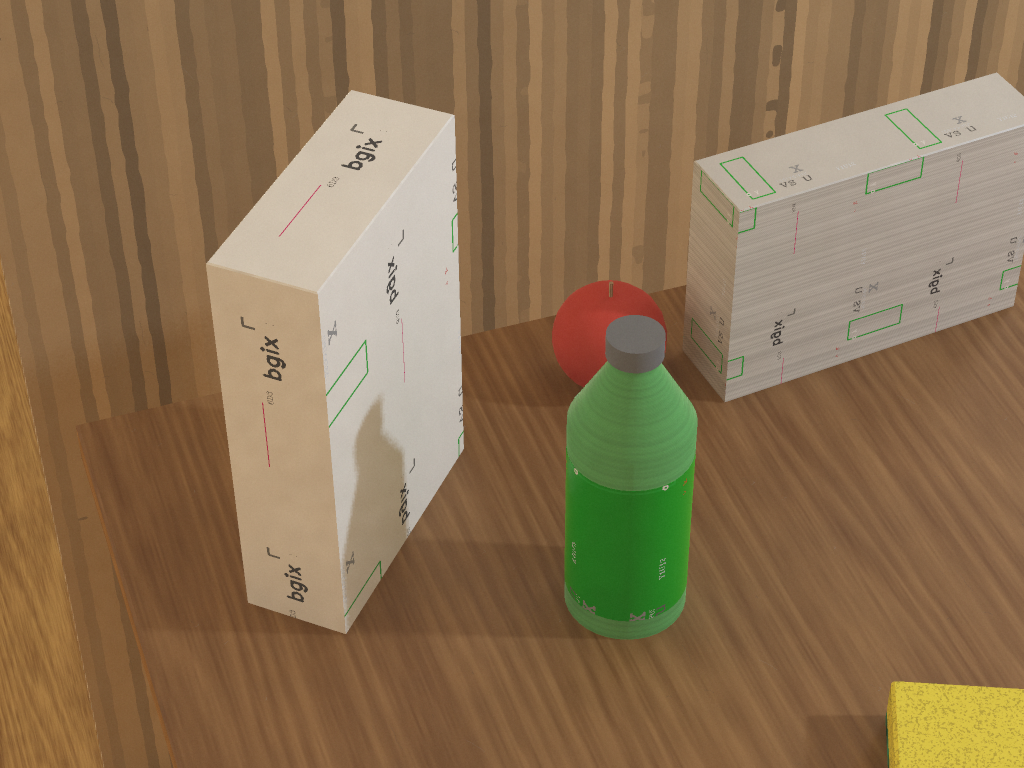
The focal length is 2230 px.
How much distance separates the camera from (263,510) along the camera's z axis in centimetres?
118.4

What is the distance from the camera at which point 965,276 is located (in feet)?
4.56

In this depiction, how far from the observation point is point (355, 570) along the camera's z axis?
3.975 ft

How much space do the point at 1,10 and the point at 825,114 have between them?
667mm

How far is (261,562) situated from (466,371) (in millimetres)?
229

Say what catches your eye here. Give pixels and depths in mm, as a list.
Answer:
- bottle (629, 488): 1144 mm

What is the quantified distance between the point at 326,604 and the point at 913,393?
39.7 centimetres

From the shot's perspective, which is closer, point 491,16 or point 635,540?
point 635,540

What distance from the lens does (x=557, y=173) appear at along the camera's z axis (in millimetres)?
1737

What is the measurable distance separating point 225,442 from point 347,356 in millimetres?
243

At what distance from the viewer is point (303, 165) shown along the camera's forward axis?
113.8 cm

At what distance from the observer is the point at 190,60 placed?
156.0cm

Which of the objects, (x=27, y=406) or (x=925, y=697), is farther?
(x=27, y=406)

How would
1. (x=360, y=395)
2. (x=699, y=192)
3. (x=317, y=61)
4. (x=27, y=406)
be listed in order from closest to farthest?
(x=360, y=395)
(x=699, y=192)
(x=317, y=61)
(x=27, y=406)

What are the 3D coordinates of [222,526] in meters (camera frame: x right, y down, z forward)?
(-0.167, 0.082, 1.287)

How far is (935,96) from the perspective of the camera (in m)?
1.35

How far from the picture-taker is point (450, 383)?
127.9cm

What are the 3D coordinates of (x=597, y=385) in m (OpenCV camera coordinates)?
(0.044, 0.001, 1.136)
